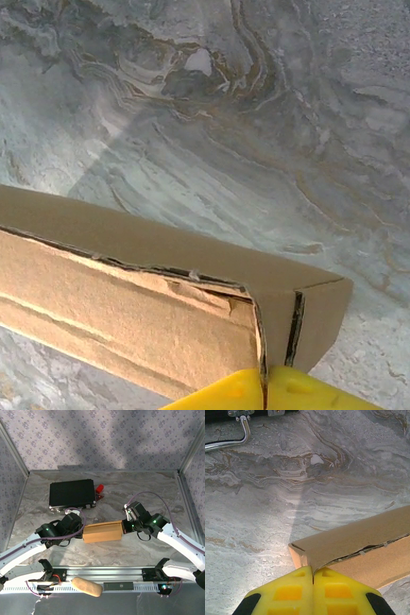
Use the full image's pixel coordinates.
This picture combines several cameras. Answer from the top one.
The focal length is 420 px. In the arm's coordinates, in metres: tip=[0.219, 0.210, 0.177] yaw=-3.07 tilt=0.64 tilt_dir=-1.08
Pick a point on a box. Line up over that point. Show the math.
Box: pixel (79, 287)
Where the gripper would land: (343, 327)
Offset right in the image ≈ -0.051 m
Offset up in the image ≈ 0.024 m
Image right, in the arm's axes = (cos(yaw), sin(yaw)) = (cos(-3.07), sin(-3.07)) = (-0.997, -0.072)
Image up, in the arm's axes = (-sin(yaw), cos(yaw)) = (0.072, -0.997)
Move = offset right * image right + offset up * image up = -0.051 * (-0.997, -0.072) + 0.024 * (0.072, -0.997) = (0.053, -0.020) m
New position = tip + move = (0.219, 0.210) + (0.053, -0.020) = (0.272, 0.190) m
Distance to move = sqrt(0.053^2 + (-0.020)^2) = 0.057 m
Lined up already (within 0.02 m)? 0.057 >= 0.02, so no
